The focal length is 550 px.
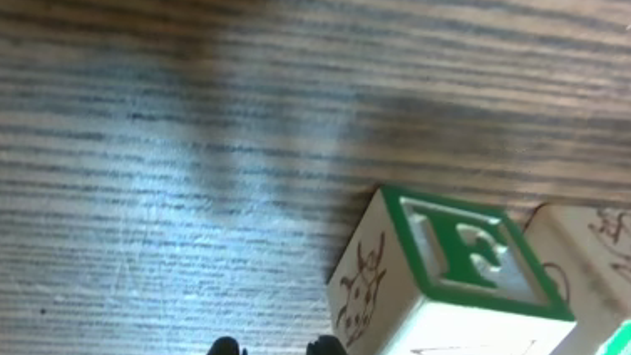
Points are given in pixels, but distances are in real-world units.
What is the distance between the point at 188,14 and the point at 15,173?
0.145 feet

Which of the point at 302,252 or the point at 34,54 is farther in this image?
the point at 302,252

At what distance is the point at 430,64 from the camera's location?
94mm

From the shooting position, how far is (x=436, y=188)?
11.1cm

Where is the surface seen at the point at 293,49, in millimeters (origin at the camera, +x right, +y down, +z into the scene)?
(-4, -21, 89)

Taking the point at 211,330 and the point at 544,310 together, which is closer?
the point at 544,310

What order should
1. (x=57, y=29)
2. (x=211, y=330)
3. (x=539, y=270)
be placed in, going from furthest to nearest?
(x=211, y=330) → (x=539, y=270) → (x=57, y=29)

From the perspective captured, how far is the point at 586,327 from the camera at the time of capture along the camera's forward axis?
100 millimetres

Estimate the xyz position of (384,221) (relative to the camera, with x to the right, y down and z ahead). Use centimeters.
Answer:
(1.2, 0.8, 10.2)

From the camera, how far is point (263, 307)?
0.125 meters

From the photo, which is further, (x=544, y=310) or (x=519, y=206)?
(x=519, y=206)

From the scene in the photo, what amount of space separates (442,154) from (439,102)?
12 millimetres

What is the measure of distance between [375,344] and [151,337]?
0.195 feet

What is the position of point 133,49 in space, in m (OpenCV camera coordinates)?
(-0.029, -0.020, 0.085)

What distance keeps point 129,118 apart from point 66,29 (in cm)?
1.8

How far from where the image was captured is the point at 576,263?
10.6 cm

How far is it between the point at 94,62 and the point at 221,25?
0.071 ft

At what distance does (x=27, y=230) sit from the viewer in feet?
0.336

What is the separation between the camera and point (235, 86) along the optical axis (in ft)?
0.299

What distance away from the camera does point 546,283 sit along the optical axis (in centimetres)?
9.9

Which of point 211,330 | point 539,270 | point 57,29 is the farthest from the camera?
point 211,330

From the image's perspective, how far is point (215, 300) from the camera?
0.398 ft

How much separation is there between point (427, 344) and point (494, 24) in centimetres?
5.3
